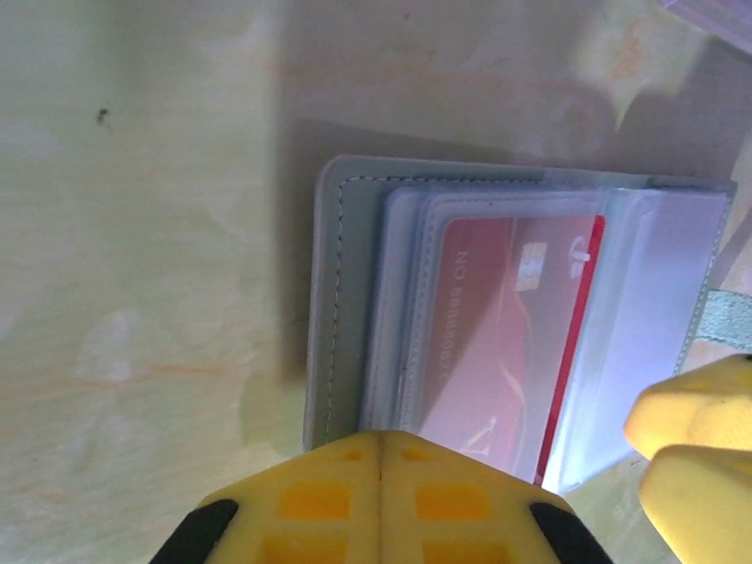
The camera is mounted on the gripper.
Right now, the red credit card seen at 505,341 is 34 millimeters from the gripper tips.
